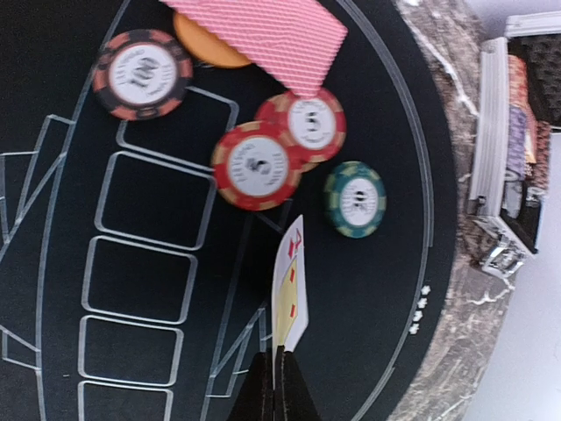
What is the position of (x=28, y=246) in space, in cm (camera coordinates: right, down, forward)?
(-9.9, 1.4, 9.4)

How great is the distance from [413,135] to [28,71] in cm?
22.3

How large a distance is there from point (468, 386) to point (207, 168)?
44.6 cm

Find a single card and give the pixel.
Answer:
[292,285]

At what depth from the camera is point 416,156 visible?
19.2cm

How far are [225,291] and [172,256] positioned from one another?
3.1 cm

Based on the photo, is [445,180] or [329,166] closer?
[329,166]

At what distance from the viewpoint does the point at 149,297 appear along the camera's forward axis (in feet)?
0.393

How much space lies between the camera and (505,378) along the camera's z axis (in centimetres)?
33.9

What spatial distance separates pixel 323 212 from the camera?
0.157 metres

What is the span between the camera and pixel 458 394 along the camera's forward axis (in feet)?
0.976

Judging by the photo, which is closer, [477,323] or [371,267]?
[371,267]

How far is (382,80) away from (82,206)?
181 mm

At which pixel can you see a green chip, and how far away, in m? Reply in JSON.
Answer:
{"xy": [355, 198], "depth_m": 0.158}

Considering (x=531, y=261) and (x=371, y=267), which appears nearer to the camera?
(x=371, y=267)

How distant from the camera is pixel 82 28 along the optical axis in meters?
0.094

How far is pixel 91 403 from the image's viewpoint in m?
0.107

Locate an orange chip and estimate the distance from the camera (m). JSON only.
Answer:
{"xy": [207, 50], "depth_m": 0.117}

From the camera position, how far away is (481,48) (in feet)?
0.808

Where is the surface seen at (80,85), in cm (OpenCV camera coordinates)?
(-7.9, -5.1, 9.8)
